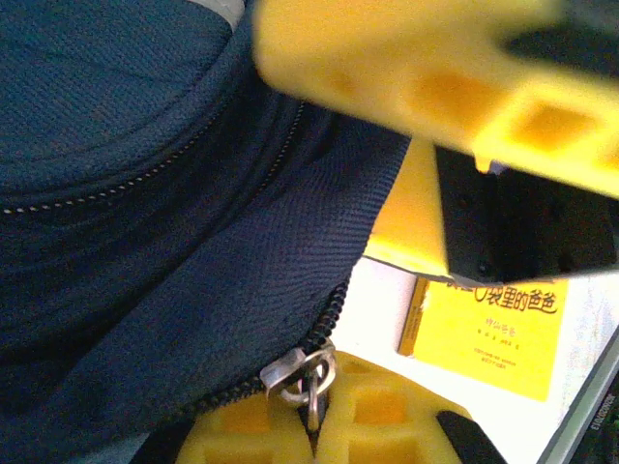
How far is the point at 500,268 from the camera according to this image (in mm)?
138

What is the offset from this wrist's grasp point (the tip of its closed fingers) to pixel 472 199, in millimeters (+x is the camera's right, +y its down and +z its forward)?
(60, -47, 50)

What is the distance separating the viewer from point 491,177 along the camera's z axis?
0.15m

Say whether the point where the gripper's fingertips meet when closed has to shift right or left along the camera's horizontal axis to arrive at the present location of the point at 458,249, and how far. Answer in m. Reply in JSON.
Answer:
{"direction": "right", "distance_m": 0.053}

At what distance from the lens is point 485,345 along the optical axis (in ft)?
0.84

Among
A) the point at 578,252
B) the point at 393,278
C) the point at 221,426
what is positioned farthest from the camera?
the point at 393,278

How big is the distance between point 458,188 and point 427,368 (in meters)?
0.15

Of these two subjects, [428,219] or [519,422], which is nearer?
[428,219]

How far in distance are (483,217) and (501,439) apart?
0.23m

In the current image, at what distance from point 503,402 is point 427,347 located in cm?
10.4

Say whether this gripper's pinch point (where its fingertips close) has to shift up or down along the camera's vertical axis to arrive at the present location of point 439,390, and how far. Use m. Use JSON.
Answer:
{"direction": "down", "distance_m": 0.070}

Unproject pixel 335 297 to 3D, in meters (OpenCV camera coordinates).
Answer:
(0.005, 0.013, 0.077)

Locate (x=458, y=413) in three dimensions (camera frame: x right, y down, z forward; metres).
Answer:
(0.025, 0.030, 0.063)

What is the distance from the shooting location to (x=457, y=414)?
63 mm

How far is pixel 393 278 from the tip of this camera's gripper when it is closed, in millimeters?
151

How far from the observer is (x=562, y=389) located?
32.8 cm

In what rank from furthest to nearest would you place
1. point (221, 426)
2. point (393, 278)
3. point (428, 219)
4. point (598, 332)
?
point (598, 332) → point (393, 278) → point (428, 219) → point (221, 426)

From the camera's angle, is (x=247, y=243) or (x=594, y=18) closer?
(x=594, y=18)

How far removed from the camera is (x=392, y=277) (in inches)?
9.26

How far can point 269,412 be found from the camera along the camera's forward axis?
0.07 meters

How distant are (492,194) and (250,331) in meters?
0.12

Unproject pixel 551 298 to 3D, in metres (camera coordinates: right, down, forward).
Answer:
(0.190, 0.053, 0.296)

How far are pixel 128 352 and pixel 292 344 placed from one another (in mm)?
28

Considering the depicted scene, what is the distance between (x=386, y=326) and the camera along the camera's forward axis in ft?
0.76

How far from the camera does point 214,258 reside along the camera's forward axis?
67 millimetres

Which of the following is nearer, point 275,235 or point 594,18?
point 594,18

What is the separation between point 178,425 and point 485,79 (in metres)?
0.07
